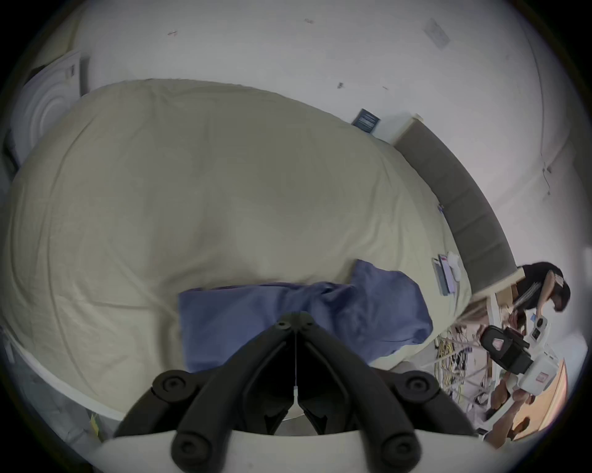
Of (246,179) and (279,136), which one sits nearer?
(246,179)

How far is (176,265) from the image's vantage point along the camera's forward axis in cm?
19.9

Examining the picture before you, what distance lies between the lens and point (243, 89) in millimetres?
696

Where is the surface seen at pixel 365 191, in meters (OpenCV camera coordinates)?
(0.217, -0.143, 0.507)

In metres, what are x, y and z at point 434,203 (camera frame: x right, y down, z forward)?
(0.794, -0.193, 0.789)

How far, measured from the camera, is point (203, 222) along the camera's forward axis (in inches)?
9.69

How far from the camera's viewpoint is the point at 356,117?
924 millimetres

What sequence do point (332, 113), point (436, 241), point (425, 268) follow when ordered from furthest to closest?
point (332, 113), point (436, 241), point (425, 268)

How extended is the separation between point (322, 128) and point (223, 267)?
2.391 feet

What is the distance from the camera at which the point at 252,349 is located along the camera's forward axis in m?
0.064

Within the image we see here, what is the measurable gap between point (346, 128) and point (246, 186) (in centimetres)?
79.3

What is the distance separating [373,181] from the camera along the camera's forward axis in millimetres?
574

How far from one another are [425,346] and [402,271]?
0.221 metres

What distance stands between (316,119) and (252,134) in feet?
1.543

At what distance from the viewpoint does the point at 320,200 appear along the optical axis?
15.16 inches

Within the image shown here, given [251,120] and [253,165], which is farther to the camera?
[251,120]

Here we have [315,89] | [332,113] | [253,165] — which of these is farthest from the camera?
[332,113]

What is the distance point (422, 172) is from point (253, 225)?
3.853ft

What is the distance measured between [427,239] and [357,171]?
0.382 metres

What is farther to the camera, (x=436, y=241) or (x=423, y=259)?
(x=436, y=241)

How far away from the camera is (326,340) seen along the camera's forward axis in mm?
71

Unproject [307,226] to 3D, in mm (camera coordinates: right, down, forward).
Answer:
(21, -20, 327)

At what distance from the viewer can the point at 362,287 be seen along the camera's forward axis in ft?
0.947
